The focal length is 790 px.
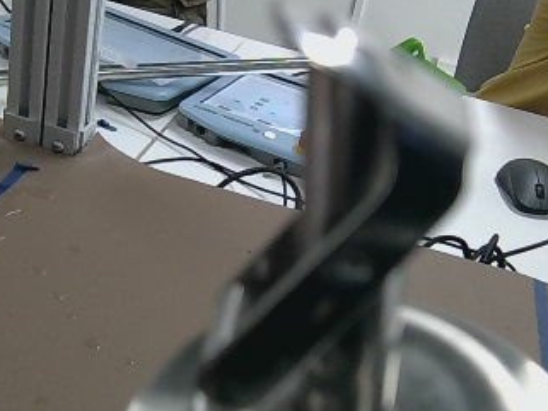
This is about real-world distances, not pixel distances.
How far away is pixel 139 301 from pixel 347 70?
385 millimetres

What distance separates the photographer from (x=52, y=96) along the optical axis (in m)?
0.598

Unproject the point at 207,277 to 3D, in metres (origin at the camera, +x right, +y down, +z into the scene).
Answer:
(-0.045, 0.048, 0.531)

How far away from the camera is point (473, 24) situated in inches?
62.92

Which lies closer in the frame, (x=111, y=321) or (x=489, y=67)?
(x=111, y=321)

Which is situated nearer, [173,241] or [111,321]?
[111,321]

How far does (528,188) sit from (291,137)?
294 millimetres

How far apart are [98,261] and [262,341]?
38.9 centimetres

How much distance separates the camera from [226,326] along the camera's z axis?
0.505ft

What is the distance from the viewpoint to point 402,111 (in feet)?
0.422

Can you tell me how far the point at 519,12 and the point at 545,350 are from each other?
1.127 metres

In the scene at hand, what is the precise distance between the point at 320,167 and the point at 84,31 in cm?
47.0

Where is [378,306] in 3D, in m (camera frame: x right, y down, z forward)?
(0.019, 0.019, 0.147)

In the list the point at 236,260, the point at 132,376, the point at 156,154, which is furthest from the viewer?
the point at 156,154

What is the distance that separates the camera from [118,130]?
911 mm

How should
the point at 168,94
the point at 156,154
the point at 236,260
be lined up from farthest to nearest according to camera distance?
the point at 168,94, the point at 156,154, the point at 236,260

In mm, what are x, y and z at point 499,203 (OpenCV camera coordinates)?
(269, -2, 951)

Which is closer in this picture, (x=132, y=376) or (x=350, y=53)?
(x=350, y=53)

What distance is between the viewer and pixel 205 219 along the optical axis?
1.939ft

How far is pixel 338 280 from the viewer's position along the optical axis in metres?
0.141

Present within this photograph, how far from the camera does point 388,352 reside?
15.7 cm

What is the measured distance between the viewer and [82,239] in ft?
1.764
